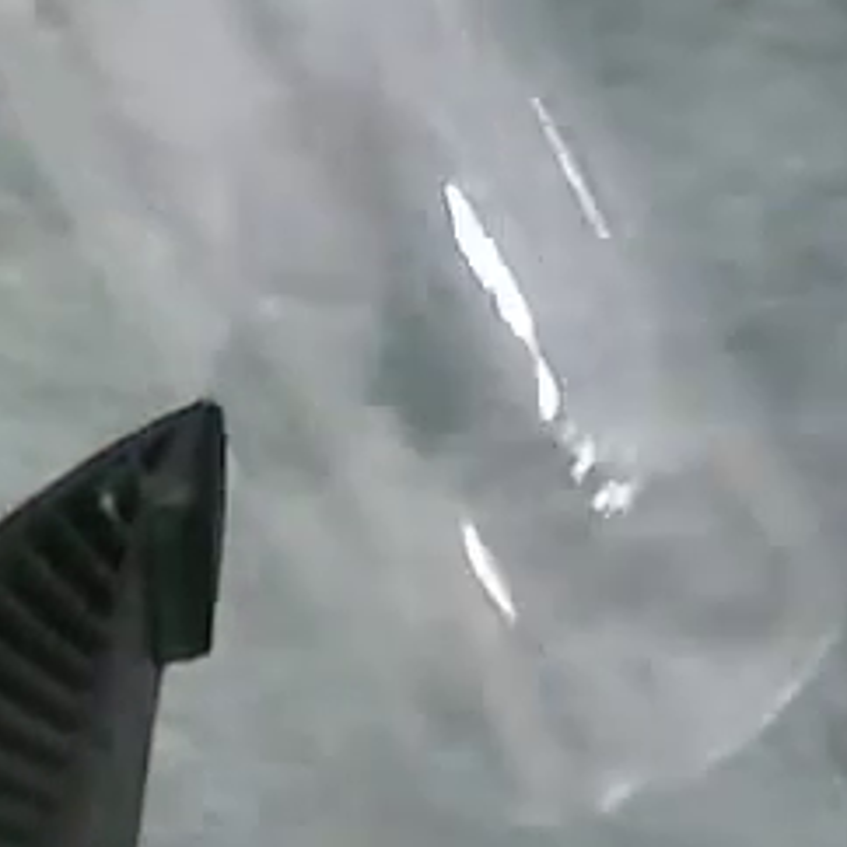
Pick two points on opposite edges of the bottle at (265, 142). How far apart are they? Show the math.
Real size ≈ 4.7 cm
Edge pixels: (82, 237), (524, 10)
Size in pixels = √((524 − 82)² + (237 − 10)²) = 497 px
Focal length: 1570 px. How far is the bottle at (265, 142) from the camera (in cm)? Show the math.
Distance = focal length × real size / size in pixels = 1570 × 4.7 / 497 = 14.8 cm
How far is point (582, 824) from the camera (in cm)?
16.5
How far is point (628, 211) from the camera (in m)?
0.15
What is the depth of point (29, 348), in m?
0.15
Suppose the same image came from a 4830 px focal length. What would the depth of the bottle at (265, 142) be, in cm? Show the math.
Distance = focal length × real size / size in pixels = 4830 × 4.7 / 497 = 45.7 cm
